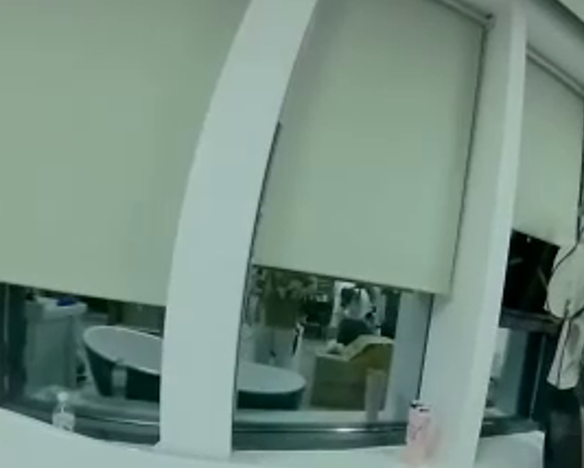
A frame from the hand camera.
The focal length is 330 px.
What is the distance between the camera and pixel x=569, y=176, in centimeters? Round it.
140 centimeters
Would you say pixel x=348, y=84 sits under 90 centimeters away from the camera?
No
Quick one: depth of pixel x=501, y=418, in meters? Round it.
1.35 meters
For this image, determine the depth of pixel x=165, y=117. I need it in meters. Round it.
1.18 meters
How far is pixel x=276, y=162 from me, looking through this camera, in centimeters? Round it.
120 centimeters
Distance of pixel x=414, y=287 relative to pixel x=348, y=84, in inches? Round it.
33 inches
